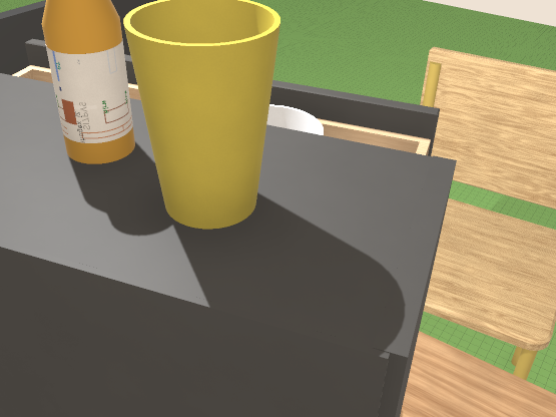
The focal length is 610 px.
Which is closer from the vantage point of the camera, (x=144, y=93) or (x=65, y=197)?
(x=144, y=93)

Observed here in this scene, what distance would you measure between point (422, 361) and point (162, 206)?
0.60 m

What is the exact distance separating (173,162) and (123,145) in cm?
9.4

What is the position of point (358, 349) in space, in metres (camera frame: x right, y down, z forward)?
(0.035, 0.061, 0.266)

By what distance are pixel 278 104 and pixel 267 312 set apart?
11.68 inches

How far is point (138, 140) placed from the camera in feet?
1.35

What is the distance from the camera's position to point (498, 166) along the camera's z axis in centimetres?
148.3

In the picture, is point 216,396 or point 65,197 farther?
point 65,197

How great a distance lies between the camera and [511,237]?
4.854ft

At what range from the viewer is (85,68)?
1.149ft

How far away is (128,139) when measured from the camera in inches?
15.47

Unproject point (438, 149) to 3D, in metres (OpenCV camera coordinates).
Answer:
(0.403, -0.148, 1.538)

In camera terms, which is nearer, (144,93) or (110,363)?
(144,93)

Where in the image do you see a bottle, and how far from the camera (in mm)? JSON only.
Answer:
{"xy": [87, 63], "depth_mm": 349}

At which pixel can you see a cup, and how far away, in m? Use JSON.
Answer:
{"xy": [205, 100], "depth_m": 0.281}

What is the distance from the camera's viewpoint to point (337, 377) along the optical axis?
28.0cm

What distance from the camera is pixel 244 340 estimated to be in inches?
11.37

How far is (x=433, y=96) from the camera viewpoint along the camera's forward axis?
146.5 centimetres

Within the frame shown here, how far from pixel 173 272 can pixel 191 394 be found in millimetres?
72
